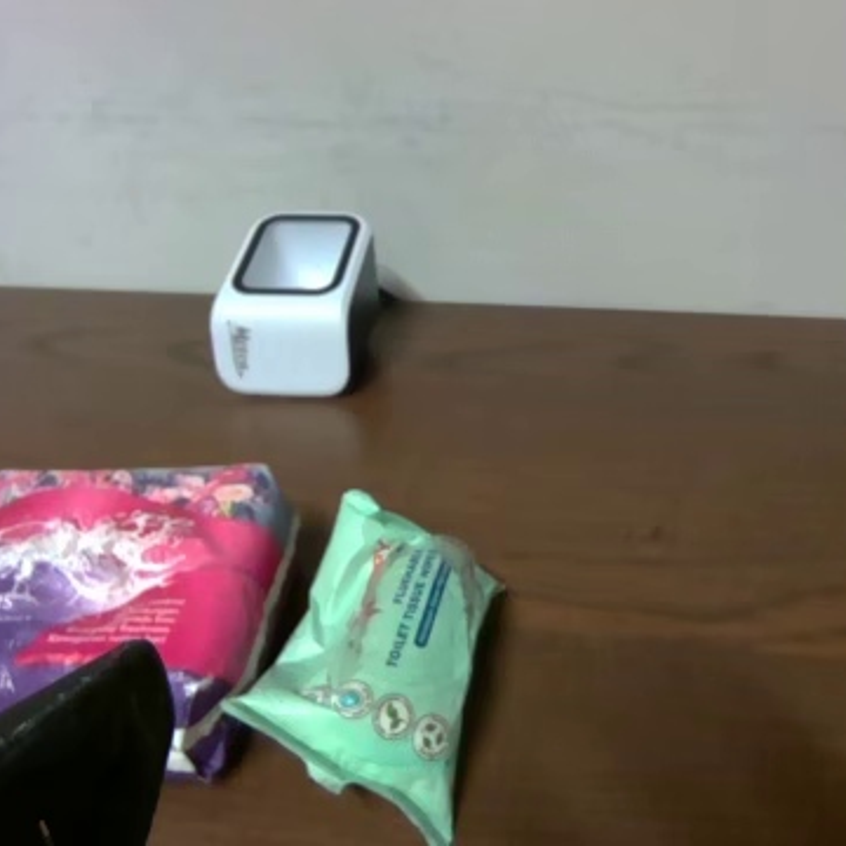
left or right for the white box-shaped barcode scanner located at (299, 294)
Easy: left.
Tell me the sideways distance I'd have to cover to line up with the packet located at (358, 696). A rough figure will do.
Estimate: 6 cm to the left.
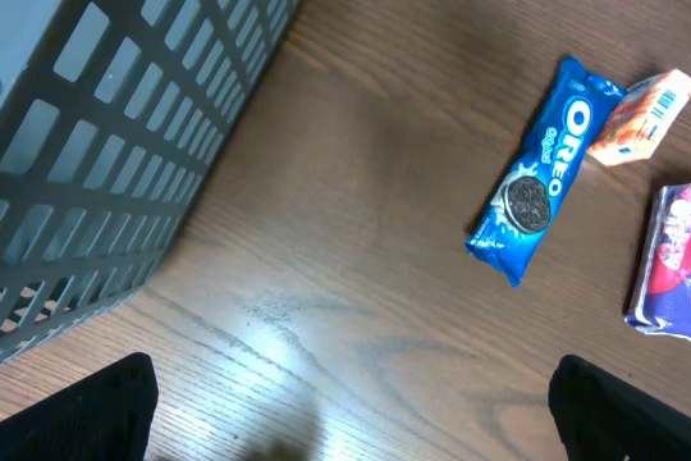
left or right for the blue packet located at (585, 96)
Easy: right.
